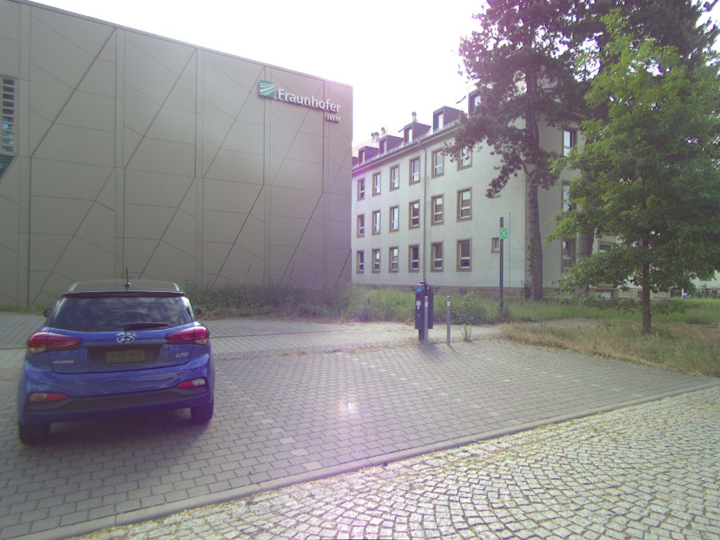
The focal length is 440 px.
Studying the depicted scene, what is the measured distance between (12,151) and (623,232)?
18.4m

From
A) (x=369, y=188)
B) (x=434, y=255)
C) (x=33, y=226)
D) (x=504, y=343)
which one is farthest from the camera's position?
(x=369, y=188)

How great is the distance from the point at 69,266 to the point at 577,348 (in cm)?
1593

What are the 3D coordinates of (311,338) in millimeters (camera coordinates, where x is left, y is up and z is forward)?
(1108, -1507, 10122)

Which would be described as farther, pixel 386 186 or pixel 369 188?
pixel 369 188

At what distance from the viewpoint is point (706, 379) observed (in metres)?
7.20

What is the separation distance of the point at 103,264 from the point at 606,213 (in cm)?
1609

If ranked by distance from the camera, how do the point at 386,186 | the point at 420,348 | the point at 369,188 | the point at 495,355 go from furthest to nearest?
the point at 369,188 > the point at 386,186 > the point at 420,348 > the point at 495,355

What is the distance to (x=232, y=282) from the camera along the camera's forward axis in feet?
50.7

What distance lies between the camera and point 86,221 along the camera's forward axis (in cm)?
1561

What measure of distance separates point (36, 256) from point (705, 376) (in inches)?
724

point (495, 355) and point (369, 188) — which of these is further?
point (369, 188)

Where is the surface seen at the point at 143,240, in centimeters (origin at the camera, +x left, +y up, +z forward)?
(803, 106, 1651)

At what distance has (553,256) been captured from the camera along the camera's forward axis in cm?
2811

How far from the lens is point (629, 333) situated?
11.4 meters

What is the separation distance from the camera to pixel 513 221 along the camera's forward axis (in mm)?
27260

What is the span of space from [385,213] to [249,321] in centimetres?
2846

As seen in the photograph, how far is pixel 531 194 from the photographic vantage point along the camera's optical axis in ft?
74.7

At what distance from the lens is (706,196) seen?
997cm

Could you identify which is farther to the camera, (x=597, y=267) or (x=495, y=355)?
(x=597, y=267)

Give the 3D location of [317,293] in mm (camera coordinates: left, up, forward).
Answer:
(1531, -809, 16031)

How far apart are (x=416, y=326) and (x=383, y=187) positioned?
30.6 metres

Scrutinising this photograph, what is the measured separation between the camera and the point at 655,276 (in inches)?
396
